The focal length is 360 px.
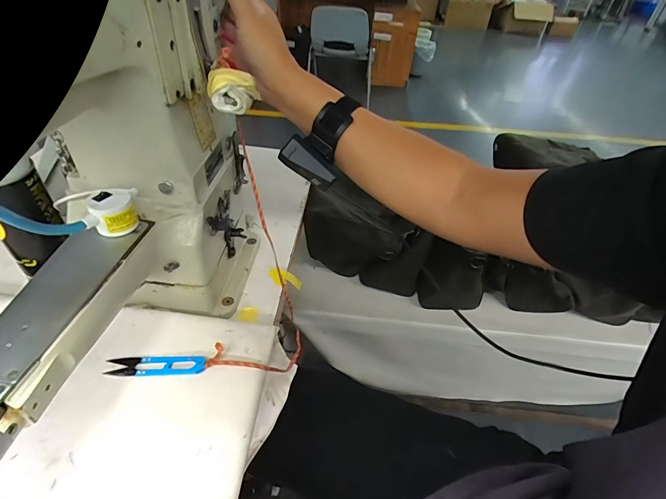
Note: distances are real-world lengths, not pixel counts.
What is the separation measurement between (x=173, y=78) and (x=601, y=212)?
0.355m

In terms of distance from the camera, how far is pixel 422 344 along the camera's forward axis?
2.537ft

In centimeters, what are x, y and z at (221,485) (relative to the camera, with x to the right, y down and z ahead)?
(-9.7, 20.4, 31.0)

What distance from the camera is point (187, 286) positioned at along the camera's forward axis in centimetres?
42.4

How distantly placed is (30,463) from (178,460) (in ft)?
0.409

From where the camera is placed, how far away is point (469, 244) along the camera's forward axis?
381 mm

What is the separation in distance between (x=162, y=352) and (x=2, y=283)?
0.893 ft

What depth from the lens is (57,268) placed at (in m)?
0.301

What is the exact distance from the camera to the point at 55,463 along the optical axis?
0.315 meters

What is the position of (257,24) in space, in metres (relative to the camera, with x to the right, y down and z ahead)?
(-0.080, -0.239, 0.383)

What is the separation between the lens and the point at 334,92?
0.410m

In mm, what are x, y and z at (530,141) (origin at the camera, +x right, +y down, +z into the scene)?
(401, -220, 728)

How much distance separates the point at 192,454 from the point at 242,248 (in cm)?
29.4

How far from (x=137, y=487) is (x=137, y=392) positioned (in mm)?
86

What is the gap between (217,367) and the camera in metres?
0.380

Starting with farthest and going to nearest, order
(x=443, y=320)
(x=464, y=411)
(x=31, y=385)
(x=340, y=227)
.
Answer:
(x=464, y=411)
(x=443, y=320)
(x=340, y=227)
(x=31, y=385)

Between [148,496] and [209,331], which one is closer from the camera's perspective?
[148,496]

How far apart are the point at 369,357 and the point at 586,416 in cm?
69.4

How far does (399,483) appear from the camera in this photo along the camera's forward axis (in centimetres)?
51.0

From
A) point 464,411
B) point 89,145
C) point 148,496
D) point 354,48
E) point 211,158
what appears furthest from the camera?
point 354,48

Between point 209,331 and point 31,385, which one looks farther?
point 209,331

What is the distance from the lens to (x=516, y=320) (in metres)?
0.767

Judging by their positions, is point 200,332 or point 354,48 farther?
point 354,48
